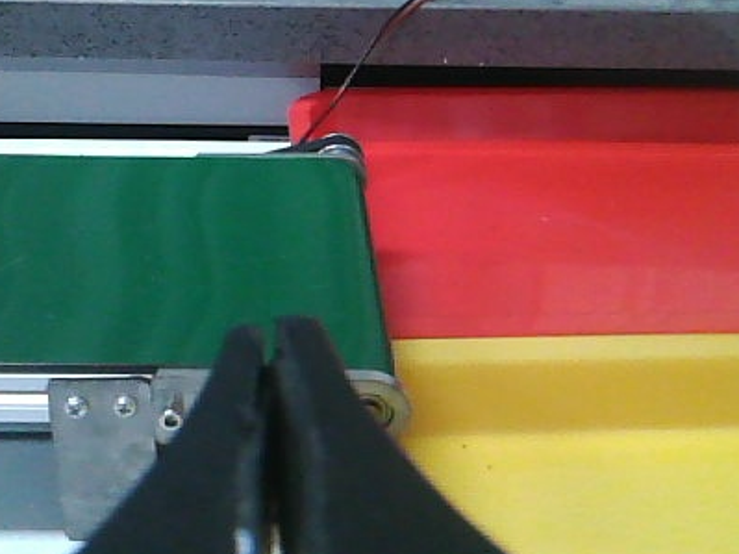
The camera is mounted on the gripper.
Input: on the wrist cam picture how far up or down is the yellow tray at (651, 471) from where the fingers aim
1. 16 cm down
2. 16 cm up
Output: 1
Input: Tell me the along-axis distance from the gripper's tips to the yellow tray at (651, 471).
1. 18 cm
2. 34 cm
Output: 1
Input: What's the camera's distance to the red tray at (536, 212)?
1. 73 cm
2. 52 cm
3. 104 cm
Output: 2
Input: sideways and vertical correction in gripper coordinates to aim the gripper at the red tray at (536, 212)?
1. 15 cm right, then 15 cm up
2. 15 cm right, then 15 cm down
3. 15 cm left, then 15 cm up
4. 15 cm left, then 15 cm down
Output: 2
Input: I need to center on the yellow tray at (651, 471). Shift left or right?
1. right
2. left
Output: 1
